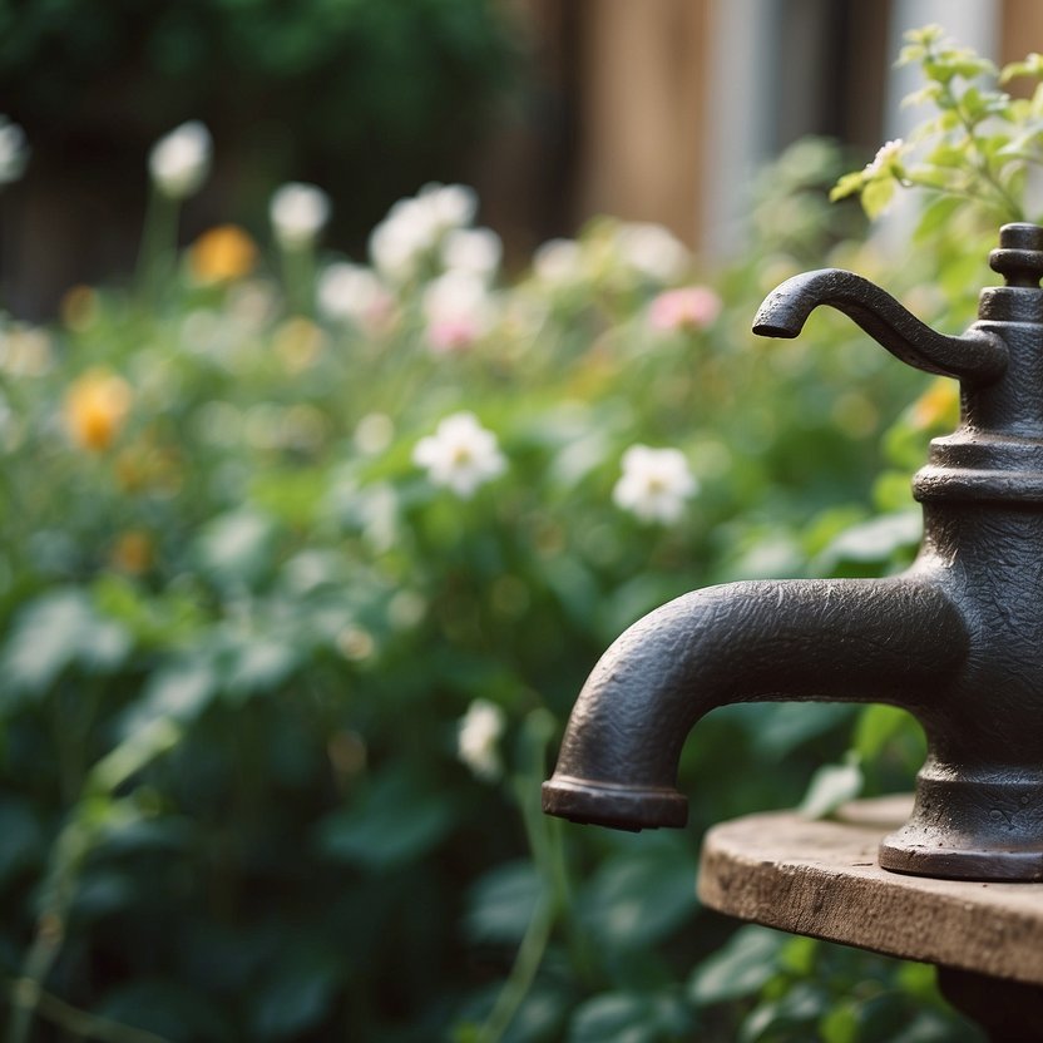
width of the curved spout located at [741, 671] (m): 0.042
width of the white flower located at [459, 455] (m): 0.058
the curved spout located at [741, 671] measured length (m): 0.156
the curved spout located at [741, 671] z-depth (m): 0.906
